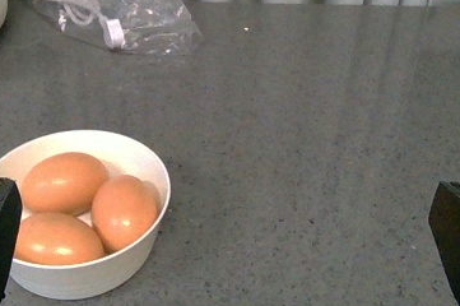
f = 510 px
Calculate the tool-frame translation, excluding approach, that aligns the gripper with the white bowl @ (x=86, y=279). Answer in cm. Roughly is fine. left 6 cm, down 16 cm
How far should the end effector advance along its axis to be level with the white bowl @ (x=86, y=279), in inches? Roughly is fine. around 4 in
